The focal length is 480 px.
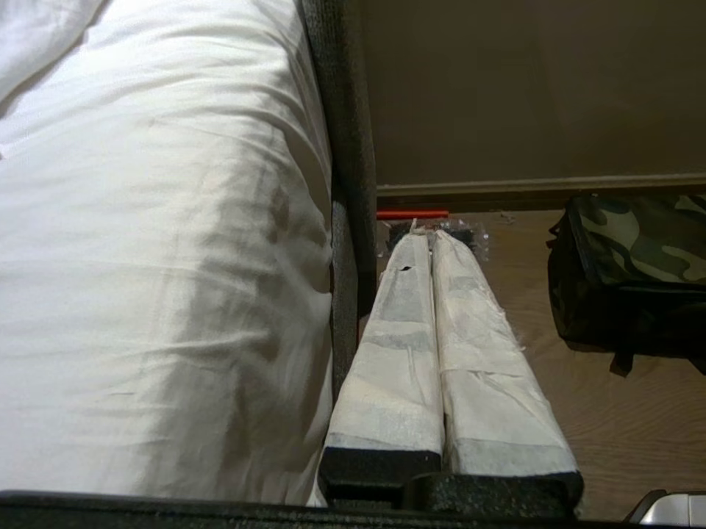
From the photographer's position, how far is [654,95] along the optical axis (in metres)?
0.78

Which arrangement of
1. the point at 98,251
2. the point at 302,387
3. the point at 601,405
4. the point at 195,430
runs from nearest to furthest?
the point at 195,430
the point at 98,251
the point at 302,387
the point at 601,405

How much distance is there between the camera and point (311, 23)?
47.5 cm

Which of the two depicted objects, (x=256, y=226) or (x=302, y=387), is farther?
(x=302, y=387)

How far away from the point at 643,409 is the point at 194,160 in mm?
742

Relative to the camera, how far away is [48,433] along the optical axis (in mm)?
186

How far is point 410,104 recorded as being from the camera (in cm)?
82.7

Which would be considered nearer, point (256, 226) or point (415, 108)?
point (256, 226)

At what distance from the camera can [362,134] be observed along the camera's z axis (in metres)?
0.60

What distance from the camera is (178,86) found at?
0.34 metres

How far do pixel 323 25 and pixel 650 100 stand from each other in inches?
24.77

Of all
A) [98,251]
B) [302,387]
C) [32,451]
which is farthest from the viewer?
[302,387]

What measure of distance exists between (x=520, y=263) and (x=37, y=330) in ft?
2.73

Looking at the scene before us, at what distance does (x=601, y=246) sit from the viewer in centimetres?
70.3

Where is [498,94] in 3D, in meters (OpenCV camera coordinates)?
(0.249, -0.290, 0.801)

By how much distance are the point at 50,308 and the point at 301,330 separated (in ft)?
0.53

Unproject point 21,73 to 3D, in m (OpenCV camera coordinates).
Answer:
(-0.219, -0.127, 0.332)

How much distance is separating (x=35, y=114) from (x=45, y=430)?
0.22 metres

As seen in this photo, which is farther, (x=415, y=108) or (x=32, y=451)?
(x=415, y=108)

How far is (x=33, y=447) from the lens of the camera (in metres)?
0.18

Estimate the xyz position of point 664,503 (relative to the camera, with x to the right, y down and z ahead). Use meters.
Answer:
(0.284, 0.218, 0.411)

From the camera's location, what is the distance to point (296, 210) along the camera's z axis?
374mm

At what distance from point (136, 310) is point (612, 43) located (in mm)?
796
